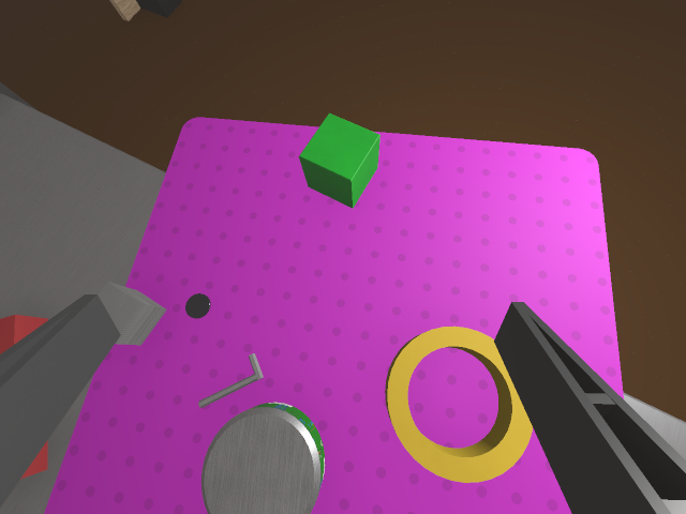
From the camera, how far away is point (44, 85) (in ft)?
5.204

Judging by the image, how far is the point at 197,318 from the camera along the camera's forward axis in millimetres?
288

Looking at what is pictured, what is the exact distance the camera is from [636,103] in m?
1.356

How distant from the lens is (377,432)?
9.92 inches

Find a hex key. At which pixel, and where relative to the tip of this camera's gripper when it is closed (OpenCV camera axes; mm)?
[236, 386], offset (-79, 91, 176)

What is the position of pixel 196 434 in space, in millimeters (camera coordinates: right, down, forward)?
(-121, 146, 259)

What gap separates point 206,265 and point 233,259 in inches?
1.04

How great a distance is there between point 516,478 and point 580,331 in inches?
5.08

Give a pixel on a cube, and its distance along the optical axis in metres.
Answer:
(341, 160), 0.270 metres

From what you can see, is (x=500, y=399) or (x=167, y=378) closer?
(x=500, y=399)

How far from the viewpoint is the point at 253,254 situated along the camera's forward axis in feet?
0.999

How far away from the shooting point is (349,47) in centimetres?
154.6

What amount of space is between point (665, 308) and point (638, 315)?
97mm

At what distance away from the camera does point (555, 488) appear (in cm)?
23.4

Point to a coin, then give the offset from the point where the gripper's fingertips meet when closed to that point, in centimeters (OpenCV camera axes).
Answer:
[197,305], offset (-12.4, 2.8, 20.2)

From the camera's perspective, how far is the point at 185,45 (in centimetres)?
161.5

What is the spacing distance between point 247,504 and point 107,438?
14.1 centimetres

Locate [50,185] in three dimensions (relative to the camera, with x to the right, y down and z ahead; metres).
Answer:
(-0.320, -0.078, 0.344)

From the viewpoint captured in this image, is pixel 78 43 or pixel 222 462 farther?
pixel 78 43

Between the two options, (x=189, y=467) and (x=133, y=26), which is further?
(x=133, y=26)

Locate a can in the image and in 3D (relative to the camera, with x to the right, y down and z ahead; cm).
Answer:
(264, 463), at (-5.5, 14.4, 21.9)
